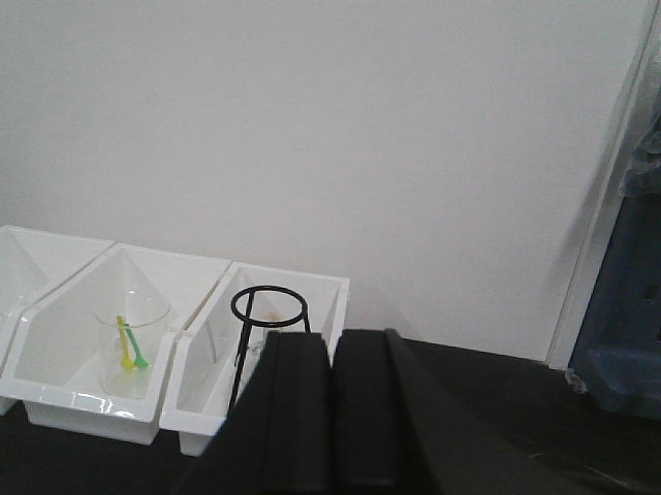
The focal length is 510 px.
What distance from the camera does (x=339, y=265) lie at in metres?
0.725

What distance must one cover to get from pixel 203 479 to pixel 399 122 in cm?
61.0

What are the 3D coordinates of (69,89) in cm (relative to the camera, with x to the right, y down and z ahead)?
(-34.0, -19.1, 68.1)

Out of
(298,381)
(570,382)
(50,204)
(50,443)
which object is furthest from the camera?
(50,204)

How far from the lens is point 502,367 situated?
2.334 feet

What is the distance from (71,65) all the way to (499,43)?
53.7 cm

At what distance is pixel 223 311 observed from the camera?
603 mm

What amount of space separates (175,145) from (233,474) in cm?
66.7

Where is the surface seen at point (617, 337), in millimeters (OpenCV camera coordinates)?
(382, 138, 678)

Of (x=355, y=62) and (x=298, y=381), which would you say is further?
(x=355, y=62)

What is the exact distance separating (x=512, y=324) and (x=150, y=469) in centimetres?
49.9

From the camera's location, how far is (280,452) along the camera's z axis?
0.246 feet

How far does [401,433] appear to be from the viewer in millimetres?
83

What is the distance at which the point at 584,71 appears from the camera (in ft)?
1.960

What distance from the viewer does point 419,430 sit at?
0.078 m

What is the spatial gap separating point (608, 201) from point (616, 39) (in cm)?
18.9

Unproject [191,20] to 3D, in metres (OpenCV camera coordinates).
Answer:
(-0.166, -0.262, 0.630)

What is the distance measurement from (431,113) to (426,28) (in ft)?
0.326

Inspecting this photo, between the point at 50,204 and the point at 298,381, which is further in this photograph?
the point at 50,204

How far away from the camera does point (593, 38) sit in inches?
22.99

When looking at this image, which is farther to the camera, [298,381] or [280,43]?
[280,43]

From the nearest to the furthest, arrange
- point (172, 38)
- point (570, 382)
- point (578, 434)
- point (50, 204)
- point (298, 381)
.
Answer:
point (298, 381) → point (578, 434) → point (172, 38) → point (570, 382) → point (50, 204)

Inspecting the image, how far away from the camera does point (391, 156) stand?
26.00 inches
